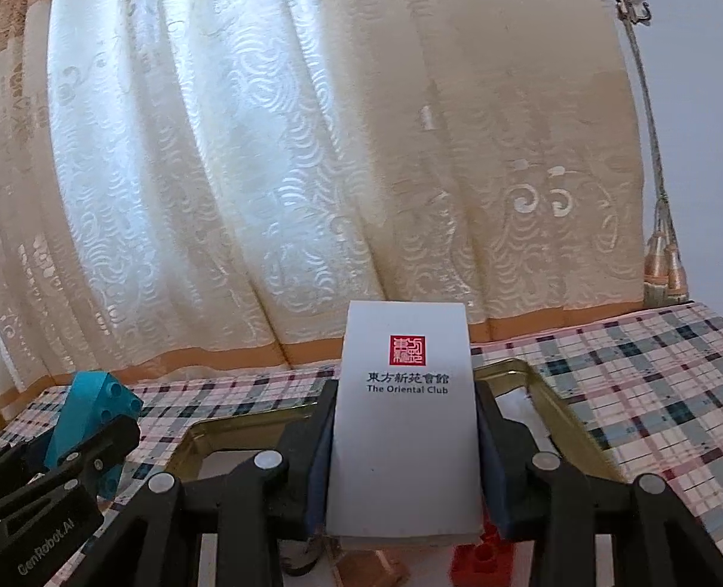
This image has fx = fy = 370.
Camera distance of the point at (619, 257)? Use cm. 33.4 centimetres.
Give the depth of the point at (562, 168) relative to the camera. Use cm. 30.5 centimetres.
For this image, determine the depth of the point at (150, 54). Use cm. 31.7 centimetres.
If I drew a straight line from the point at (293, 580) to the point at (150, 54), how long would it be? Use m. 0.525 metres.
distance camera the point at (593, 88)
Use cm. 26.5 centimetres.
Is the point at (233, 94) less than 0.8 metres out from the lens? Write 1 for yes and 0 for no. 1
